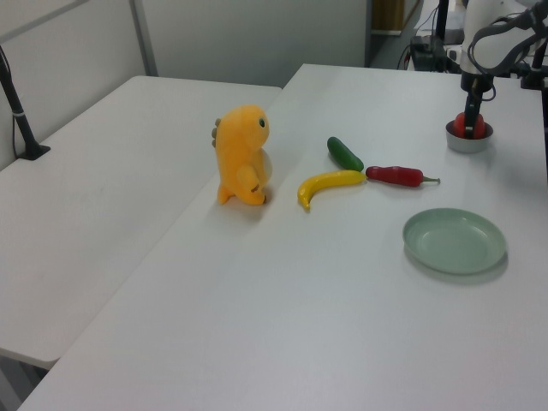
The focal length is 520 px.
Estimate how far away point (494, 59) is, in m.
1.073
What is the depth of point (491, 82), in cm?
125.4
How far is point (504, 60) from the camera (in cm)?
106.5
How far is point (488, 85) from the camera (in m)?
1.254
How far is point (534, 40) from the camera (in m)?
1.010
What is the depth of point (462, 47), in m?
1.227
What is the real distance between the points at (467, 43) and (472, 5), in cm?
8.6
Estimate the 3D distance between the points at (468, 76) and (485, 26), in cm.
13.3
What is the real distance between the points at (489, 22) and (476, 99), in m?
0.193
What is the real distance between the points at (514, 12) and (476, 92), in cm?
20.5
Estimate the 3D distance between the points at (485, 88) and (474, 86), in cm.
2.5
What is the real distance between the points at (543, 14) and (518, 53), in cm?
8.9
